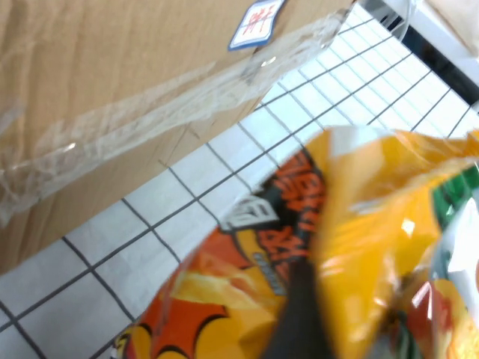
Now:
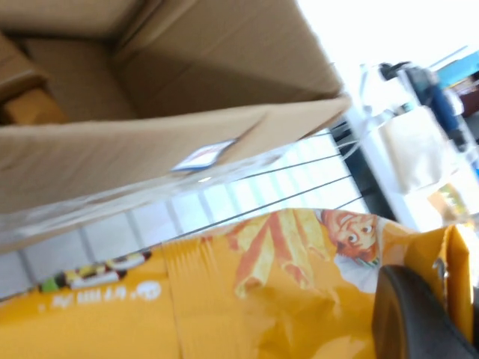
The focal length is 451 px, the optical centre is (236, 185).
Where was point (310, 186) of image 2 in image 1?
[372, 75]
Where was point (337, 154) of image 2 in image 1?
[390, 36]
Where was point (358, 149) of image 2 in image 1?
[409, 29]
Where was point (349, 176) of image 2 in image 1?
[409, 54]
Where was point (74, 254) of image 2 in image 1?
[169, 195]
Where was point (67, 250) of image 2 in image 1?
[161, 193]
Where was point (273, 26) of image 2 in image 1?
out of view
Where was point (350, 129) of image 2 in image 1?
[393, 12]
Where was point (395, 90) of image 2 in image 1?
out of view
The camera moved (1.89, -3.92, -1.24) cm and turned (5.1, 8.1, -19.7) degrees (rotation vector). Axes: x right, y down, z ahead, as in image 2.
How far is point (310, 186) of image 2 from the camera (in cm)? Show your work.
Same point in image 1: (372, 75)
Lens distortion: small
Corrected for the turn = (372, 75) rotated by (-5.1, -8.1, 19.7) degrees = (325, 158)
Parallax in y = 158 - 186 = -28 px
Pixels from centre = 158 - 185 = -27 px
Depth = (focal length * move down - pixels from centre * move ahead) / parallax = (451 * (-3.92) - (-27) * (-1.24)) / (-28) = (-1767.92 - 33.48) / (-28) = -1801.4 / (-28) = 64.3 cm
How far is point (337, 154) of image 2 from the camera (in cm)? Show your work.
Same point in image 1: (390, 36)
Lens distortion: small
Corrected for the turn = (390, 36) rotated by (-5.1, -8.1, 19.7) degrees = (352, 130)
Parallax in y = 130 - 154 = -24 px
Pixels from centre = 130 - 185 = -55 px
Depth = (focal length * move down - pixels from centre * move ahead) / parallax = (451 * (-3.92) - (-55) * (-1.24)) / (-24) = (-1767.92 - 68.2) / (-24) = -1836.12 / (-24) = 76.5 cm
